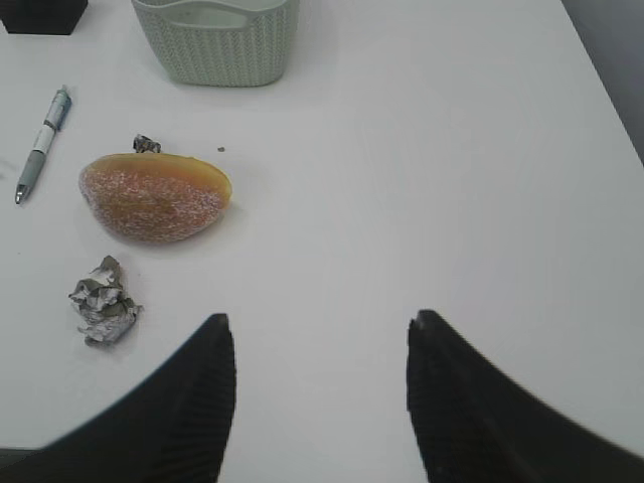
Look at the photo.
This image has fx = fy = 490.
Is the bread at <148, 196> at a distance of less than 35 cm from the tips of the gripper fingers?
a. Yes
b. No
a. Yes
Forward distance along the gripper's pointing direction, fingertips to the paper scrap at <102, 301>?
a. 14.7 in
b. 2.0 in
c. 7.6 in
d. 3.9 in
c. 7.6 in
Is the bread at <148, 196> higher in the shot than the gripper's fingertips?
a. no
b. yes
b. yes
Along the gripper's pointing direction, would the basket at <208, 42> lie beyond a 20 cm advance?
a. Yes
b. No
a. Yes
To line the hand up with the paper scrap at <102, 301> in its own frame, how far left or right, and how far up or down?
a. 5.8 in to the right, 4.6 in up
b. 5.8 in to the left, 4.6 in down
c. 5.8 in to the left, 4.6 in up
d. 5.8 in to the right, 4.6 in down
b. 5.8 in to the left, 4.6 in down
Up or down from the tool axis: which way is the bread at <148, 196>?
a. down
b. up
a. down
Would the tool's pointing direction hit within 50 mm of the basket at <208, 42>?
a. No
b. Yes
a. No
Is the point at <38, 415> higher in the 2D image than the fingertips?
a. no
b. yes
a. no
